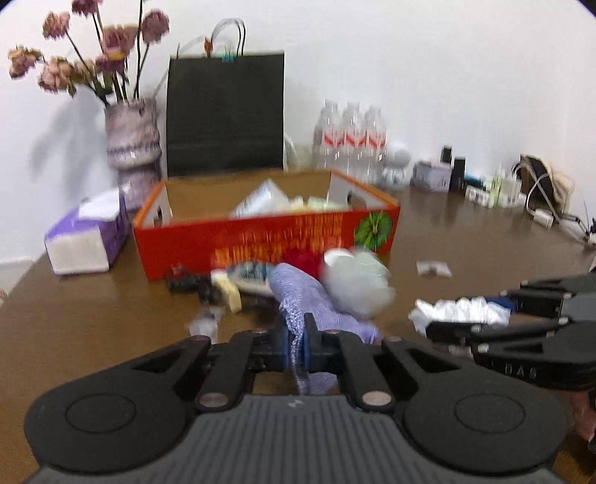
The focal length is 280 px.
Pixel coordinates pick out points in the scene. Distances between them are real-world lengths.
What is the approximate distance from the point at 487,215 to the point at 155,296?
0.731 meters

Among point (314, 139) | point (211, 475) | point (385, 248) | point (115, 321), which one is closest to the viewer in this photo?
point (211, 475)

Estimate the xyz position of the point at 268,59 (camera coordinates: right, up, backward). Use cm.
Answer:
(-5.8, 40.3, -48.7)

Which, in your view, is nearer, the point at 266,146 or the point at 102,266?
the point at 102,266

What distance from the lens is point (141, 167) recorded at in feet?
1.735

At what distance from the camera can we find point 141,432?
0.042 m

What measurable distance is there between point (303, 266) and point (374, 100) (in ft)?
2.055

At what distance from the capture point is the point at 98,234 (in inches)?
11.43

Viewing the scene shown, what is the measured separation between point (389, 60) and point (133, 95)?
67.6cm

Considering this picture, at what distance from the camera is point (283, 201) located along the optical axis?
353mm

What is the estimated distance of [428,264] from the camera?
0.353 meters

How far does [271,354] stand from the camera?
93 millimetres

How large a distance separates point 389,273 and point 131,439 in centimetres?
33.0

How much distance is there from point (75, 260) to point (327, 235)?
1.120 ft

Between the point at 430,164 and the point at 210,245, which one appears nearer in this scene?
the point at 210,245

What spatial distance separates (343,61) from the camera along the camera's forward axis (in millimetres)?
613

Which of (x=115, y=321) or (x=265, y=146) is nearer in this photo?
(x=115, y=321)

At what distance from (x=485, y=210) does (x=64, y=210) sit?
119.9 cm

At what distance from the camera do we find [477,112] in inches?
29.98

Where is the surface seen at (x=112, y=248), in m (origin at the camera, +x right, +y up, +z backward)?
(-0.257, 0.002, -0.329)

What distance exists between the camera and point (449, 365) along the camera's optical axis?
2.82 inches

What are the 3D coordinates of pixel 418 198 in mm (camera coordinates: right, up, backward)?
(317, 135, -665)

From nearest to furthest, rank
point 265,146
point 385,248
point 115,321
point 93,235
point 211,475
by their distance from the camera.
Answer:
point 211,475 → point 115,321 → point 93,235 → point 385,248 → point 265,146
